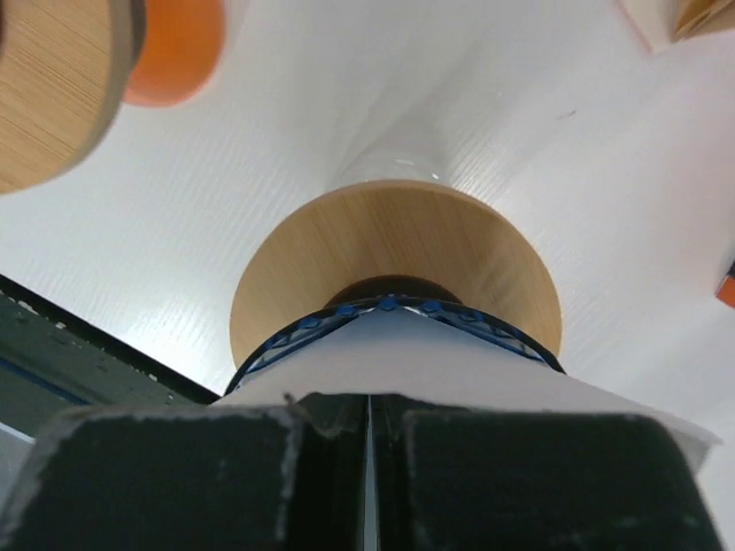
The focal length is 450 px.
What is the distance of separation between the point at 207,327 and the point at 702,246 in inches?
13.74

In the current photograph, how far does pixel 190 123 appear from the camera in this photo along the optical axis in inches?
10.69

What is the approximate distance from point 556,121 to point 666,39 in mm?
67

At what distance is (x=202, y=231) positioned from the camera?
0.987 feet

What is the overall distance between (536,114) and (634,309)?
0.516ft

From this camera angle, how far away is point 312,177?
0.284 m

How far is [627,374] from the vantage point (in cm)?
33.9

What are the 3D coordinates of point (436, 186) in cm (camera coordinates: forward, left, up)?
(14.6, -2.1, 3.0)

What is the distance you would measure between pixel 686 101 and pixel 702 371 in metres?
0.202

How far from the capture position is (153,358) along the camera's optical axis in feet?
1.143

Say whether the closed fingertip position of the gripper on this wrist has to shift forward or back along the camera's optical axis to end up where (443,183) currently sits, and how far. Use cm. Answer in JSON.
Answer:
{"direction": "forward", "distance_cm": 13.3}

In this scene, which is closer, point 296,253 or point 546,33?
point 296,253

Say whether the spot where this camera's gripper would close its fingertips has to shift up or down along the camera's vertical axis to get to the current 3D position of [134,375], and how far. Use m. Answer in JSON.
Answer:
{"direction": "down", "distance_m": 0.059}

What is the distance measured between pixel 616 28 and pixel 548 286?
18.2 centimetres

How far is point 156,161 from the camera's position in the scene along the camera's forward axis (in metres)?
0.282

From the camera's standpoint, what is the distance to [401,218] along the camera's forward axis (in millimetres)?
145

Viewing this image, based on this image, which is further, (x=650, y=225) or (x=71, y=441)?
(x=650, y=225)

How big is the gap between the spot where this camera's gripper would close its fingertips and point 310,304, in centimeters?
2.2

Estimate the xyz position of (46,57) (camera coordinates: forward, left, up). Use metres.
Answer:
(0.130, 0.095, 0.065)

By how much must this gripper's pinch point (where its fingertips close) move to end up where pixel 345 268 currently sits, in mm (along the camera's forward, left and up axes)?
(1, 8, 20)

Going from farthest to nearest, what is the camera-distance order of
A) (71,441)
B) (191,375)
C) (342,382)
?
(191,375) > (342,382) > (71,441)

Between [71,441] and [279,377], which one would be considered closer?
[71,441]

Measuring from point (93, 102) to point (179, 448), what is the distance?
142 mm

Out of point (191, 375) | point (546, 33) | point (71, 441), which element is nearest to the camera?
point (71, 441)

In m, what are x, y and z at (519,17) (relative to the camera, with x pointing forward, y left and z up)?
(0.244, -0.081, 0.143)

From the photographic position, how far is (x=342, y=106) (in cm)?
26.6

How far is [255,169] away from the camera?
11.13 inches
